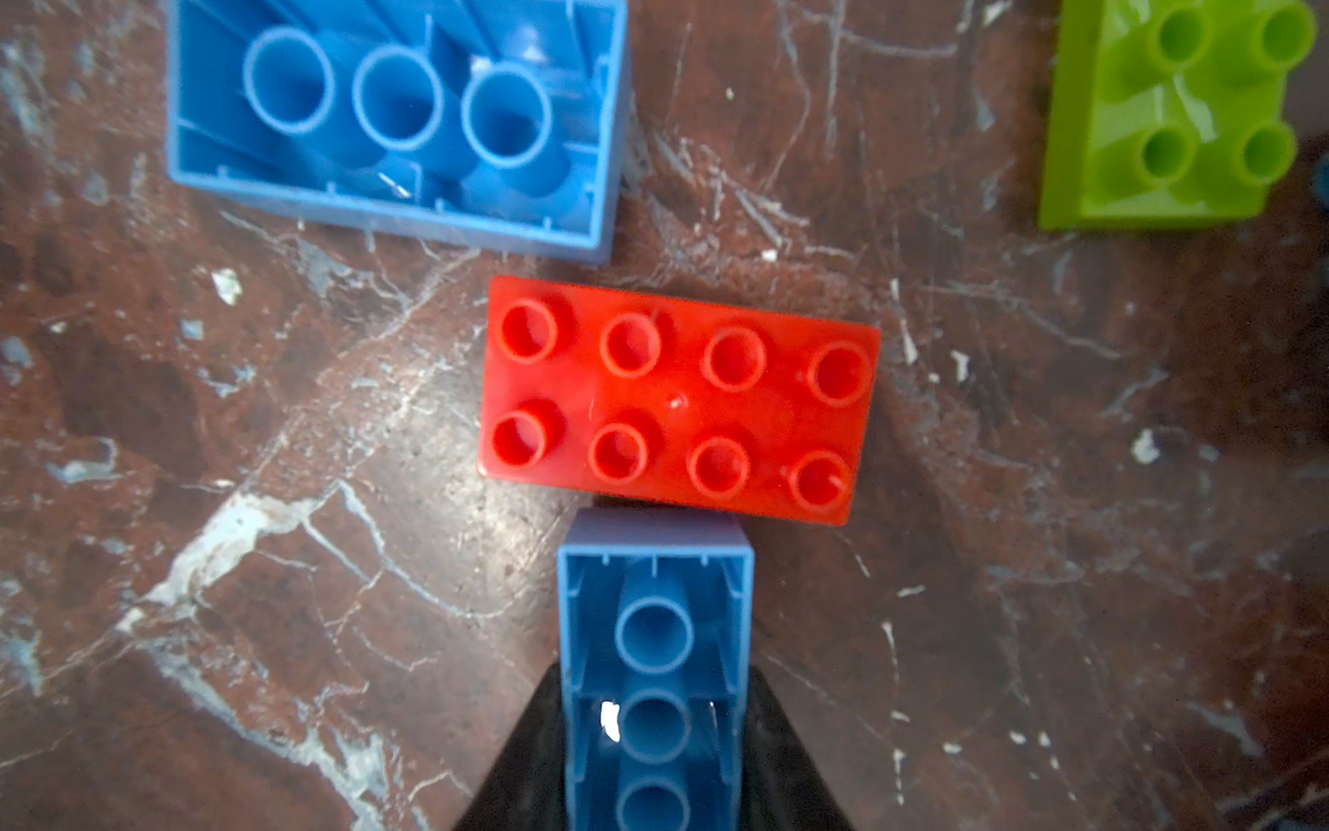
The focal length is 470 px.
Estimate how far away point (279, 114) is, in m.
0.07
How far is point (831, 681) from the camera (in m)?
0.10
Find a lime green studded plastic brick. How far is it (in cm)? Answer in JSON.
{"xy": [1170, 136], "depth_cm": 7.6}
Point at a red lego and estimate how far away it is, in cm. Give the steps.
Location: (662, 399)
Edge pixels: (485, 374), (864, 428)
Size in pixels = √((864 − 485)² + (428 − 374)²) = 383 px
Real size ≈ 6.3 cm
Depth = focal length × real size / size in pixels = 470 × 6.3 / 383 = 7.7 cm
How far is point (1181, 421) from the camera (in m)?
0.10
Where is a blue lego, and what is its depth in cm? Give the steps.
Location: (680, 630)
Edge pixels: (561, 669), (747, 669)
Size in pixels = 747 − 561 = 186 px
Real size ≈ 3.0 cm
Depth = focal length × real size / size in pixels = 470 × 3.0 / 186 = 7.6 cm
